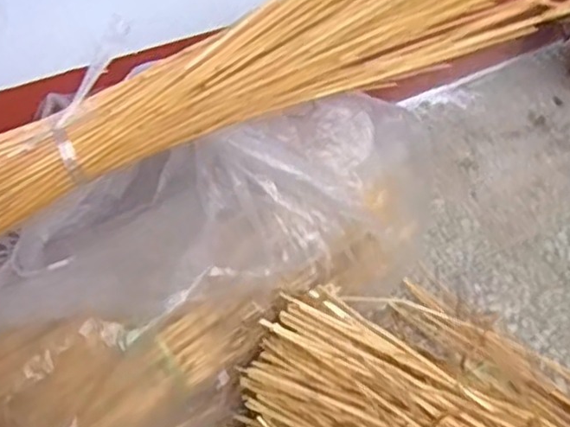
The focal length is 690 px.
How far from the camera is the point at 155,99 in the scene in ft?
1.833

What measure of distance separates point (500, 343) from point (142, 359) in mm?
447

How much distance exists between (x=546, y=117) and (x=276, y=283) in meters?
0.739

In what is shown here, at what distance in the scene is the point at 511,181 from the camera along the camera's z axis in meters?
1.135

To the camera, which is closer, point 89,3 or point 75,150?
point 75,150

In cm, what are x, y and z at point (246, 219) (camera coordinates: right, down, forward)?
(-4.1, 0.6, 73.0)

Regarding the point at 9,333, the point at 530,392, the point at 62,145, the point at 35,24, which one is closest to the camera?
the point at 62,145

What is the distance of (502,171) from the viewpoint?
115.2 centimetres

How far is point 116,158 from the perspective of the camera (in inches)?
22.49

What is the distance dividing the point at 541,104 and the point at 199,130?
888mm

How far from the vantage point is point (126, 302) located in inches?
25.54

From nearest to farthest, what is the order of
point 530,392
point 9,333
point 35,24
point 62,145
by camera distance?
1. point 62,145
2. point 9,333
3. point 35,24
4. point 530,392

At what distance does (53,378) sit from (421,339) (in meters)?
0.469

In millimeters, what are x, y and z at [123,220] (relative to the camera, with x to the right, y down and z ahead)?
(-179, 8, 750)

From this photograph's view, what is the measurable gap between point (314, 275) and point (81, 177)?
0.968 ft

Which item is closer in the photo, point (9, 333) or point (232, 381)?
point (9, 333)

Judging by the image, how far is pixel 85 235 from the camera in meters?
0.713

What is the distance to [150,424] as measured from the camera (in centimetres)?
69.9

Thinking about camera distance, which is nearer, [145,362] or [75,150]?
[75,150]

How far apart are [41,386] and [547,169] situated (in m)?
0.863

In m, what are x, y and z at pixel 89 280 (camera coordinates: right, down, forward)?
(-0.190, 0.065, 0.657)

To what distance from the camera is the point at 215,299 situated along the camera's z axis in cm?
71.3

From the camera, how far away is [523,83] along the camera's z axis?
1.319m
